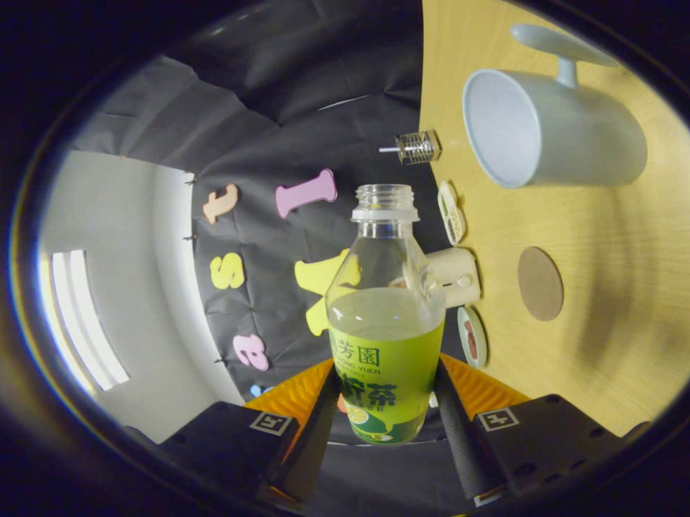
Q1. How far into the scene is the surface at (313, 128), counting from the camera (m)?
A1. About 0.873 m

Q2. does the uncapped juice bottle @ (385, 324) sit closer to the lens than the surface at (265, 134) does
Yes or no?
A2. Yes

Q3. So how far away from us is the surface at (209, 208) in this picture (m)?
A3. About 1.112 m

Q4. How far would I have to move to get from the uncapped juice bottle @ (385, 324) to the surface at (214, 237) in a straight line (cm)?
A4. About 126.0 cm

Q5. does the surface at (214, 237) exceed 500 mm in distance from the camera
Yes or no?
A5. Yes

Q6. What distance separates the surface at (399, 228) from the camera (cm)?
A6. About 10.1 cm

